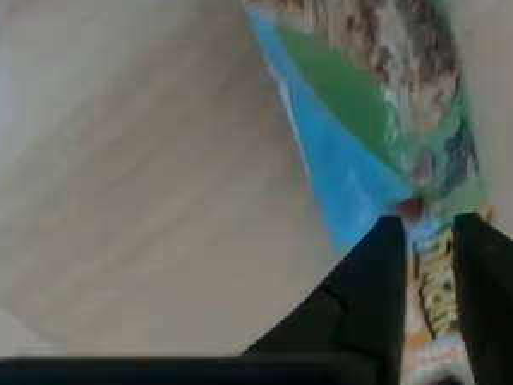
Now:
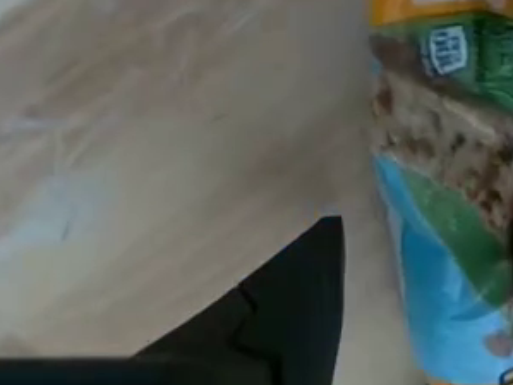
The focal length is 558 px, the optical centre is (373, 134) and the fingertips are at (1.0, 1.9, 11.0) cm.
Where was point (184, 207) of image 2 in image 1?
[79, 102]
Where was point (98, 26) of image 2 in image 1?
out of view
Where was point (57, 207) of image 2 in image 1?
out of view
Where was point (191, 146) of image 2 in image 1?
[76, 43]
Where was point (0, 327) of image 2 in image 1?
out of view
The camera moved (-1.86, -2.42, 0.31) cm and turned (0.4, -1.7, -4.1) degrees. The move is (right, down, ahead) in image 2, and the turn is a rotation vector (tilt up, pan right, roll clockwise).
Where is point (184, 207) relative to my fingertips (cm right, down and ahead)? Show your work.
Match in image 1: (79, 102)
Lens distortion: small
Corrected for the turn = (79, 102) rotated by (-0.4, 1.7, 4.1) degrees = (103, 86)
Disparity in y = 86 − 207 = -121 px
Pixels from centre = 86 − 134 = -48 px
Depth = (focal length × move down − pixels from centre × move ahead) / disparity = (558 × (-2.42) − (-48) × 0.31) / (-121) = (-1350.36 − (-14.88)) / (-121) = -1335.48 / (-121) = 11.0 cm
Right of the camera = (x − centre x) × depth / focal length = (184 − 373) × 11.0 / 558 = -3.7 cm
Down from the camera = (y − centre y) × depth / focal length = (207 − 134) × 11.0 / 558 = 1.4 cm
From the fingertips = (right, down, depth) − fingertips = (-3.7, 1.4, 11.0) − (1.0, 1.9, 11.0) = (-4.7, -0.5, 0.0) cm
Between the fingers? maybe
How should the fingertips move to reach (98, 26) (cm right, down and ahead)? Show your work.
Match in image 1: out of view, so can't triangulate
Estimated depth ≈ 9.8 cm
Right of the camera = (x − centre x) × depth / focal length = (98 − 373) × 9.8 / 558 = -4.8 cm
Down from the camera = (y − centre y) × depth / focal length = (26 − 134) × 9.8 / 558 = -1.9 cm
From the fingertips = (right, down, depth) − fingertips = (-4.8, -1.9, 9.8) − (1.0, 1.9, 11.0) = (-5.8, -3.8, -1.2) cm
Between the fingers? no
